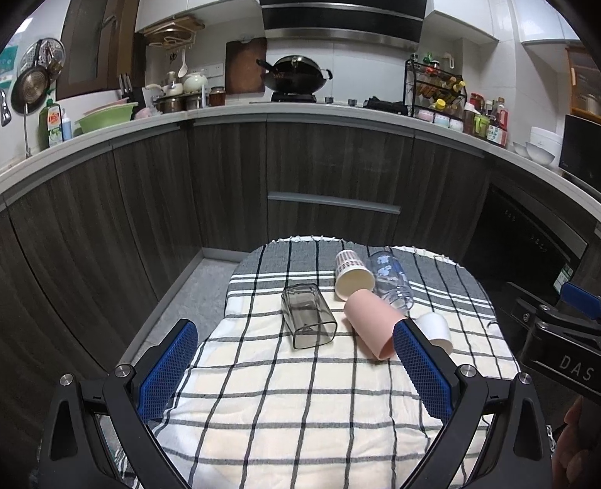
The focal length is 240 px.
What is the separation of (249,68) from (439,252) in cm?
149.0

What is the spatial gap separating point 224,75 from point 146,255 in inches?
46.78

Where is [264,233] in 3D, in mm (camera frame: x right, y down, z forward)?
(-171, -54, 1116)

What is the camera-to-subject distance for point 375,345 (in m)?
0.294

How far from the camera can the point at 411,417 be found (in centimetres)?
22.7

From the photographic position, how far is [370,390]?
27.1 centimetres

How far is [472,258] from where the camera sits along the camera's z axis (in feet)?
2.921

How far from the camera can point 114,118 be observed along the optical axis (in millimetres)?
690

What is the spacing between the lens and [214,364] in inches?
11.55

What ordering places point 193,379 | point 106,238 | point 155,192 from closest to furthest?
point 193,379 < point 106,238 < point 155,192

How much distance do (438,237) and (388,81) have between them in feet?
3.099

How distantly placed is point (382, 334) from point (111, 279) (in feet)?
2.542

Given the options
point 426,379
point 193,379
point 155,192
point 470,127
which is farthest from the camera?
point 470,127

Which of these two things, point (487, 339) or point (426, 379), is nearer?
point (426, 379)

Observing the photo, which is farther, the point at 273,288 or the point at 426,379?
the point at 273,288

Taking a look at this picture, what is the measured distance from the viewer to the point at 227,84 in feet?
3.933

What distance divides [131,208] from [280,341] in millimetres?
682

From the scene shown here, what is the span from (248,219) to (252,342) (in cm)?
81.9

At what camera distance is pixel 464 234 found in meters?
0.941

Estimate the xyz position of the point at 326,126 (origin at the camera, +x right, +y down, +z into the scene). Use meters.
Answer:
(0.102, -0.449, 0.824)

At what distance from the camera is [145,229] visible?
2.440ft

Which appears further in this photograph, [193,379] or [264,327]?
[264,327]

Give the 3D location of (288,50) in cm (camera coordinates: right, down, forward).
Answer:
(-6.5, -116.2, 107.2)
